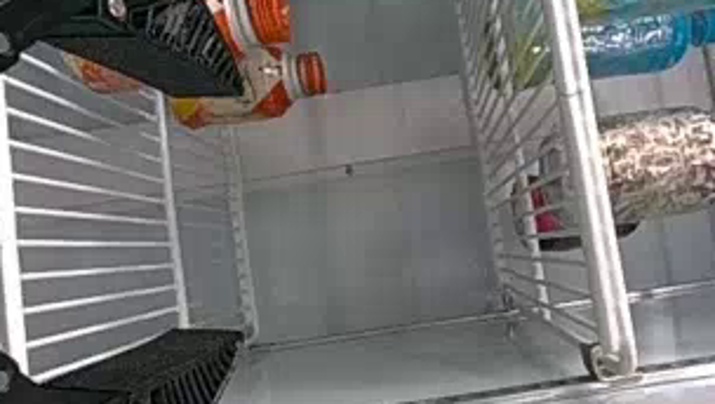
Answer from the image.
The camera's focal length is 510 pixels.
Between the red-capped bottle at <666, 163> and the point at <673, 315>, the nearer to the camera turns out to be the red-capped bottle at <666, 163>.
Between the point at <610, 245> and the point at <234, 174>, the one that comes first in depth is the point at <610, 245>.
The distance from the point at <229, 118> to the red-capped bottle at <666, 163> is 34.1 centimetres.
In this image, the depth of the point at <229, 118> is roughly 45.4 centimetres.
From where the picture was taken, the point at <45, 233> is about 58.6 centimetres away.
Measured from the camera, the point at <323, 221> is 58.8 centimetres away.
distance from the point at <234, 174> to the point at <673, 315> is roughly 46.1 centimetres
Relative to the camera, the point at <419, 170> sits at a depth of 57.7 centimetres.
